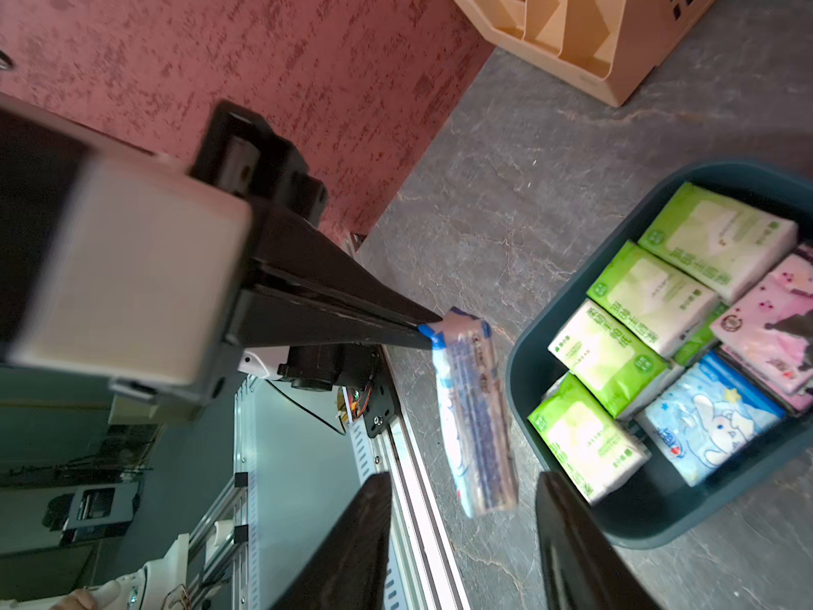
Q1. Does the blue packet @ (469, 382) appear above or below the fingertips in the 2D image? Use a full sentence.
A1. In the 2D image, the blue packet @ (469, 382) is above the fingertips.

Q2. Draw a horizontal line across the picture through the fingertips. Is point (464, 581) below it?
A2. Yes.

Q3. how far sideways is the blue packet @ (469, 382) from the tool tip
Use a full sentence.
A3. The side offset from the fingertips to the blue packet @ (469, 382) works out to 3 mm right.

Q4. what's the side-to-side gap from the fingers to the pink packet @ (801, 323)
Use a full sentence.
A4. The sideways correction needed to align the end effector with the pink packet @ (801, 323) is 193 mm right.

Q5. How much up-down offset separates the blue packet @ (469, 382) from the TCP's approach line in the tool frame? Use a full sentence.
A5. On the wrist cam picture, the blue packet @ (469, 382) is away from where the fingers aim, vertically, by 6 mm up.

